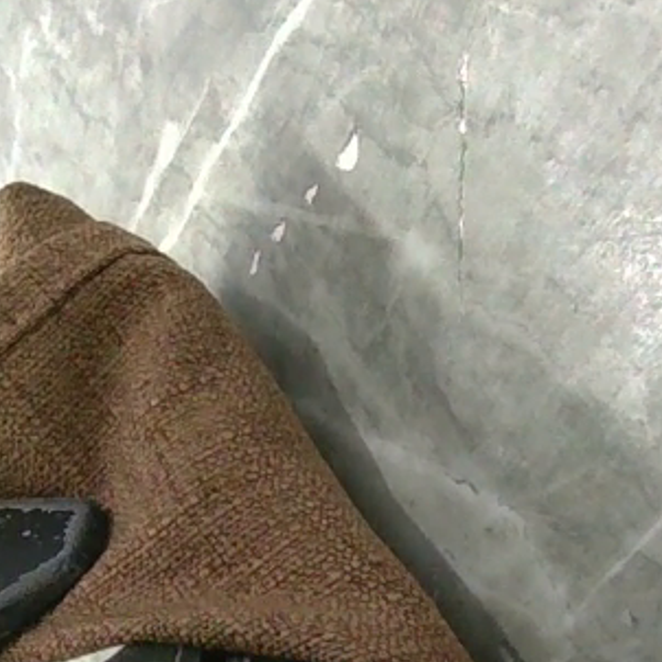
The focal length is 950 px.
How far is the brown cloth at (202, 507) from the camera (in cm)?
12.9
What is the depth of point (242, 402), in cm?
13.3
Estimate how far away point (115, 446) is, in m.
0.135
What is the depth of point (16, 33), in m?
0.237
